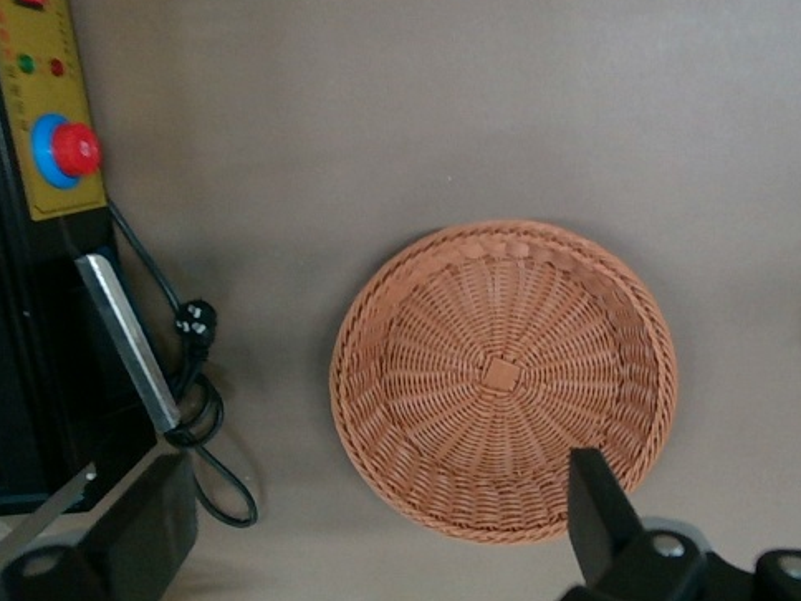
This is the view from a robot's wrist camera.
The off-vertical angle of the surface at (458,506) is 34 degrees.
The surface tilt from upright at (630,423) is 32 degrees.
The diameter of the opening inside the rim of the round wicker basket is 27 centimetres.
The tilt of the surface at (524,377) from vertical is 87 degrees.
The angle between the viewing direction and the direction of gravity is 17 degrees.
